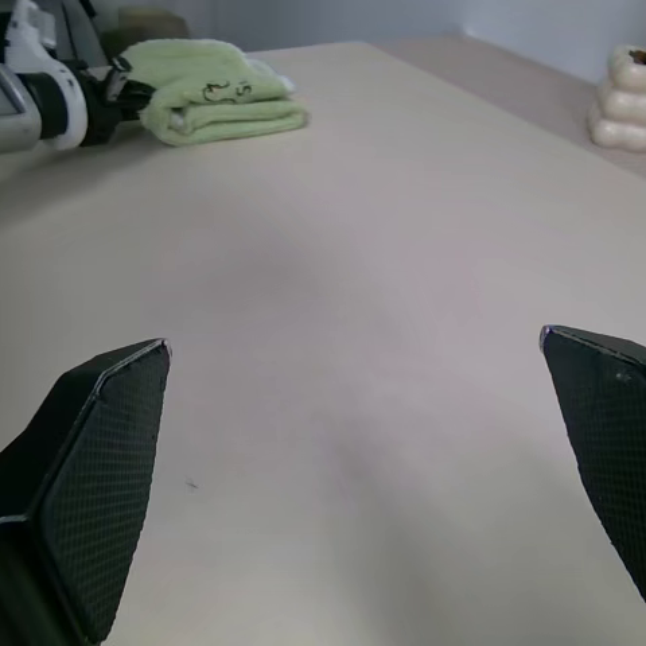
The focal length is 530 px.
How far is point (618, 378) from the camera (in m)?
0.08
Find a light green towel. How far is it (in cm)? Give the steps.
Position in the image: (197, 124)
Opposite edges: (141, 115), (301, 127)
Apparent span = √((301 − 141)² + (127 − 115)²) = 160 px
Real span ≈ 16.2 cm
Depth = focal length × real span / apparent span = 530 × 16.2 / 160 = 53.7 cm
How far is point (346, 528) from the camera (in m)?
0.22
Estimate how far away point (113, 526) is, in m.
0.07
